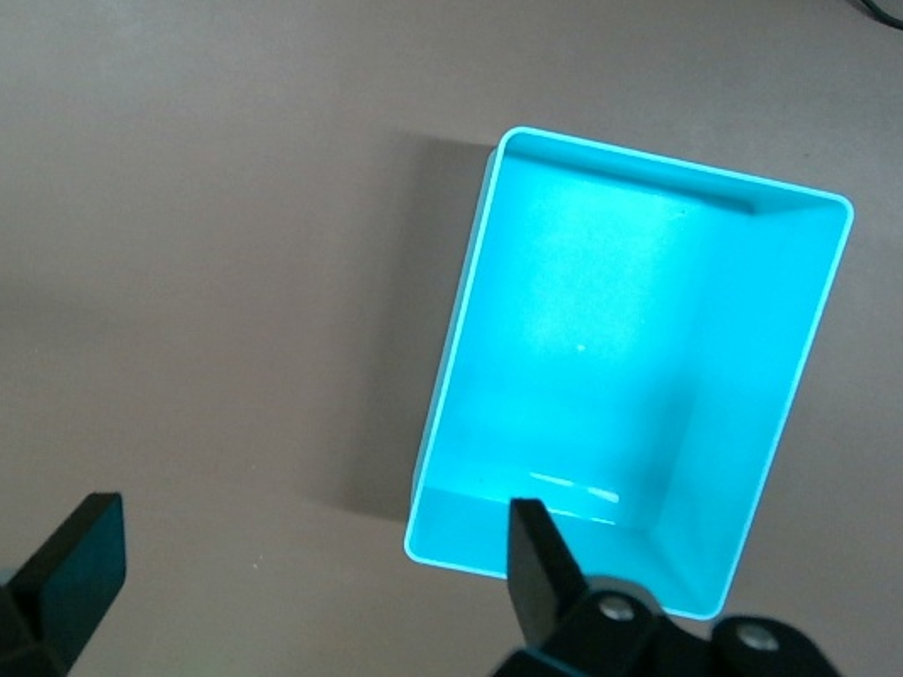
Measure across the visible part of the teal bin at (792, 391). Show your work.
True size ≈ 23.8 cm
Edges: (446, 335), (786, 416)
Apparent size = √((786 - 446)² + (416 - 335)²) = 350 px
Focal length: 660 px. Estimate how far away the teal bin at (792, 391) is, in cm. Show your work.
Depth = focal length · true size / apparent size = 660 · 23.8 / 350 = 44.9 cm
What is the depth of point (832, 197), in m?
0.414
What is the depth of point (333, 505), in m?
0.585
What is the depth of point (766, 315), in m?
0.481
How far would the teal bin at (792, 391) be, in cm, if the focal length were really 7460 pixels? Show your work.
Depth = focal length · true size / apparent size = 7460 · 23.8 / 350 = 507.3 cm
